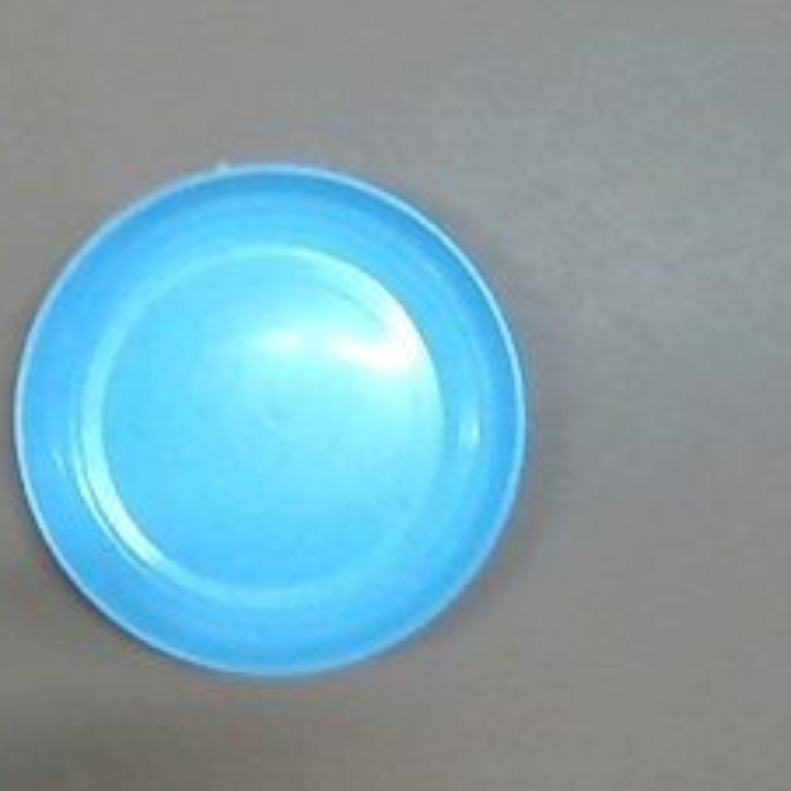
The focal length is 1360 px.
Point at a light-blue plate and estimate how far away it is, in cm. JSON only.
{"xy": [271, 383], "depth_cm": 54.1}
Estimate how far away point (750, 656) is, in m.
0.56
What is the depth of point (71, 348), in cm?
53.2
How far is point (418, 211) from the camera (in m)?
0.55
